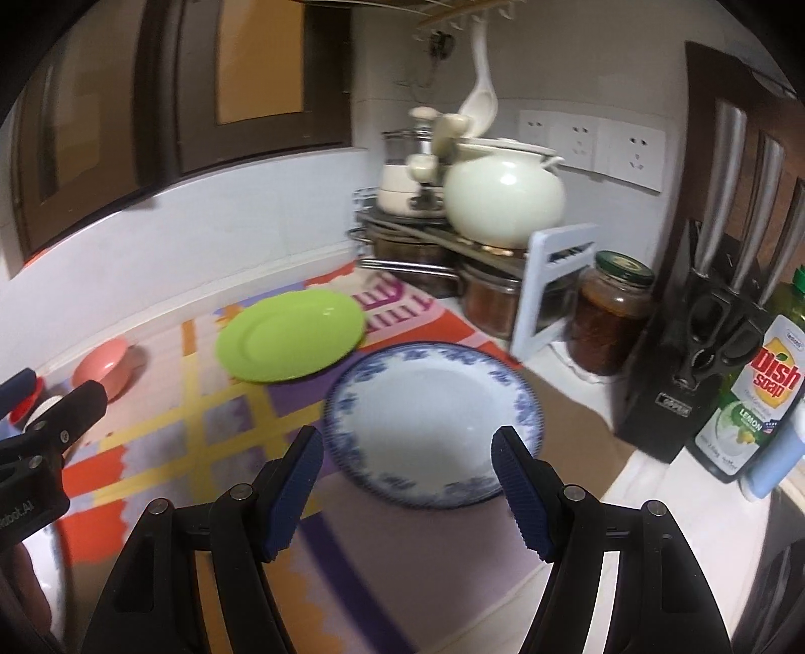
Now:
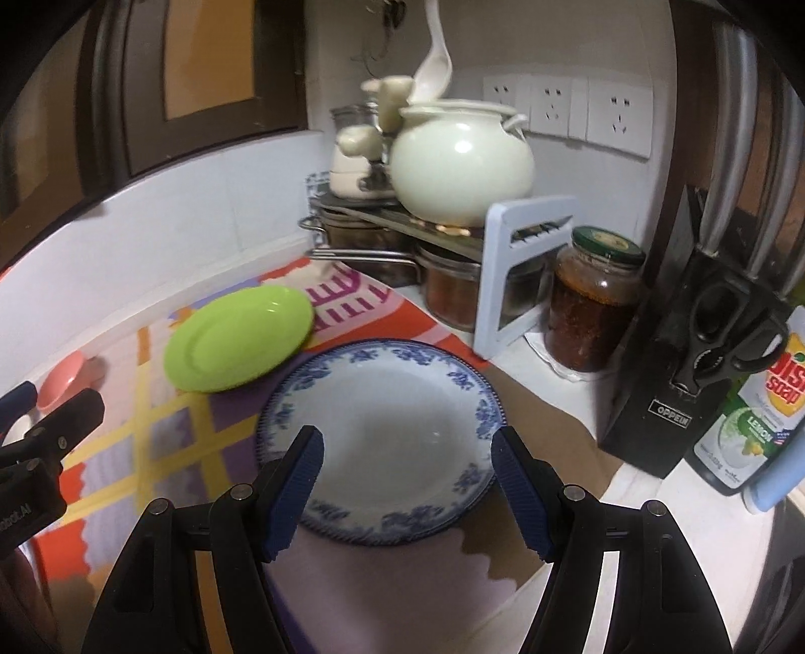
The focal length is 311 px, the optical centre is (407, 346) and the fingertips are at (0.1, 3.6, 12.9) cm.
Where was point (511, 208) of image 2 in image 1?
[549, 235]
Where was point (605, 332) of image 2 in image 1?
[620, 341]
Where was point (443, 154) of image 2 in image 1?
[492, 186]
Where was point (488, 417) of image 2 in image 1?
[525, 407]
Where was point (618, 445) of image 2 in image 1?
[630, 434]
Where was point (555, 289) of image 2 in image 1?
[578, 304]
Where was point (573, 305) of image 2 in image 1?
[594, 318]
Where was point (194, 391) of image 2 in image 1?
[250, 381]
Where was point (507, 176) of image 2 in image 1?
[544, 208]
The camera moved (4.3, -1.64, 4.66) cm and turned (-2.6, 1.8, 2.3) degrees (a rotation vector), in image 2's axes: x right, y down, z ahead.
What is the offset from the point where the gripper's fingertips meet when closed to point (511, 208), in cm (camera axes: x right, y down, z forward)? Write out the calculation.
In image 1: (549, 235)
Lens distortion: too large to triangulate
Depth ≈ 21.3 cm
Right of the camera ≈ 8.0 cm
Down from the camera ≈ -10.7 cm
From the fingertips = (right, down, depth) − fingertips = (8.0, -10.7, 21.3) − (0.1, 3.6, 12.9) = (7.9, -14.3, 8.4) cm
If I closed now, would that point be between the fingertips? no
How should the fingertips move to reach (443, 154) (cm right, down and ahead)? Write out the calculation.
In image 1: (492, 186)
Lens distortion: too large to triangulate
Depth ≈ 22.3 cm
Right of the camera ≈ 3.0 cm
Down from the camera ≈ -16.1 cm
From the fingertips = (right, down, depth) − fingertips = (3.0, -16.1, 22.3) − (0.1, 3.6, 12.9) = (2.9, -19.7, 9.4) cm
If I closed now, would that point be between the fingertips? no
